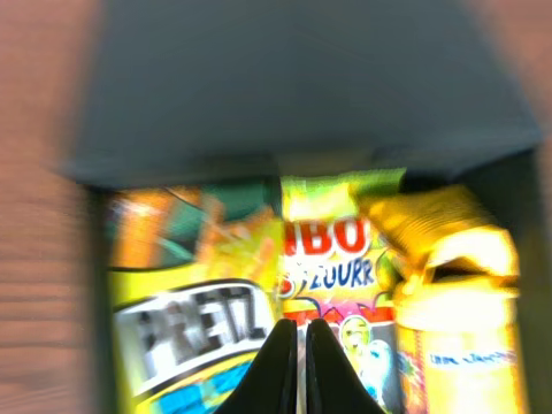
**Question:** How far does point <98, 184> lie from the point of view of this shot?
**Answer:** 15.8 centimeters

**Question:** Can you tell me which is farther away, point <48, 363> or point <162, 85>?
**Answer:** point <48, 363>

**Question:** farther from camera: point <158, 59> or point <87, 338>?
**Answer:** point <87, 338>

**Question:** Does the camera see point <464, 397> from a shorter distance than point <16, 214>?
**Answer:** yep

